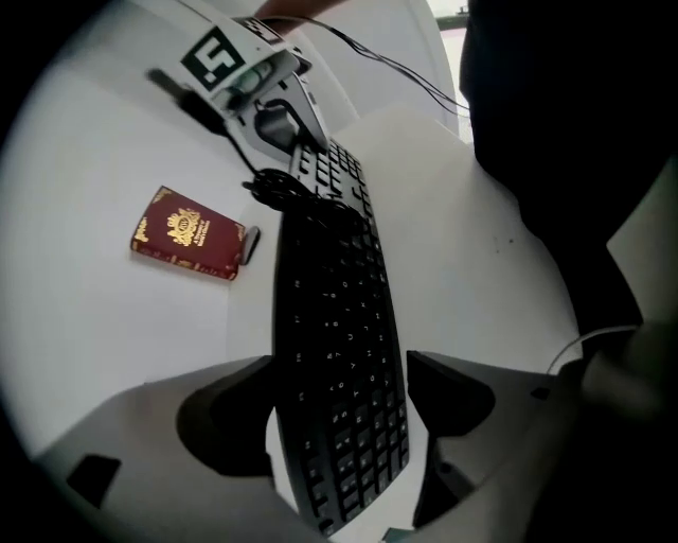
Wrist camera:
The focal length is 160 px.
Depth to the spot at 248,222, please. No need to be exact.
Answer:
About 45 cm.
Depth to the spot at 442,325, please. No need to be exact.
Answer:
About 13 cm.
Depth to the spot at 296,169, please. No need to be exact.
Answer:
About 13 cm.
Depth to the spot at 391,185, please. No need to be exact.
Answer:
About 20 cm.
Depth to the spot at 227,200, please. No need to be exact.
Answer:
About 47 cm.
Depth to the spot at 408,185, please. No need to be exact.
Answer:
About 19 cm.
